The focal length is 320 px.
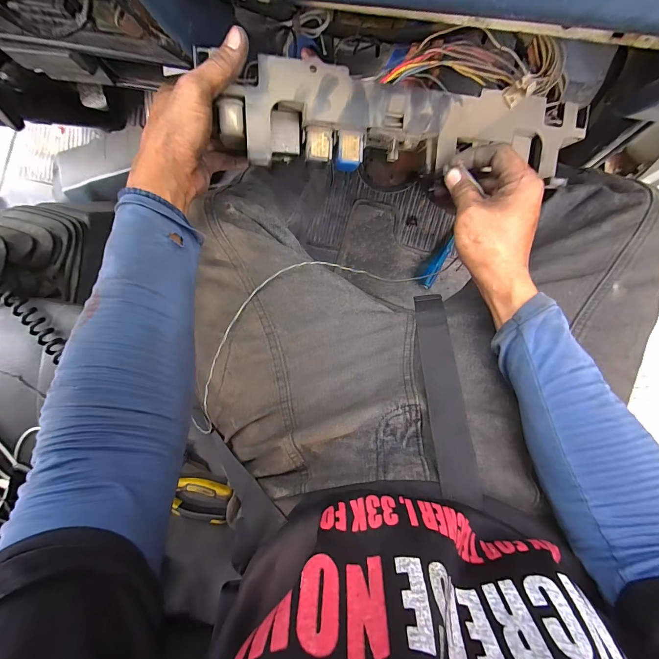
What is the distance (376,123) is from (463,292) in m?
0.211

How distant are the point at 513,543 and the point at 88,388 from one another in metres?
0.306

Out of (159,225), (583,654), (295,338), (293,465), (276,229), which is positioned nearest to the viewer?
(583,654)

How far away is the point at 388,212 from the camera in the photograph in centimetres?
77.1

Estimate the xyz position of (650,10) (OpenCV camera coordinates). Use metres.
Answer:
(0.196, -0.194, 0.195)

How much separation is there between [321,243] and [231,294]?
0.475 metres

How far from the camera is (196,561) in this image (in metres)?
0.453

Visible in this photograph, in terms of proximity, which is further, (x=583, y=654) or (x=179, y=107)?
(x=179, y=107)

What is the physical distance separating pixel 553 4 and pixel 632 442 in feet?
0.989

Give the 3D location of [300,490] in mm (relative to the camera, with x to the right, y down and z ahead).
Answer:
(-26, 145, 288)

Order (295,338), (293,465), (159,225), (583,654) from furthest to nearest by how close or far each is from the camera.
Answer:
1. (295,338)
2. (293,465)
3. (159,225)
4. (583,654)

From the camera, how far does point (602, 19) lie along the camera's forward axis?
20.6cm

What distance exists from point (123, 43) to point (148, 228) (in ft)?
0.901

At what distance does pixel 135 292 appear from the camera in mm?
238

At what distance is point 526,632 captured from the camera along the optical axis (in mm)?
168

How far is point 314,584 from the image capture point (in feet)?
0.543

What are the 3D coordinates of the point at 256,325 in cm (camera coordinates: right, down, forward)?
(-8.0, -0.4, 35.1)

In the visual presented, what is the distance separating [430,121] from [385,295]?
1.520 ft

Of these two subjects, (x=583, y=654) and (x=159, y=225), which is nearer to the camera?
(x=583, y=654)

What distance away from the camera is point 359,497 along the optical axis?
221 millimetres

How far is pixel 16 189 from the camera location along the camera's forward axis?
903mm

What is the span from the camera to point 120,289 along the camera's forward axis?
0.236 metres

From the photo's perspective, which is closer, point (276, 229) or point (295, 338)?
point (295, 338)
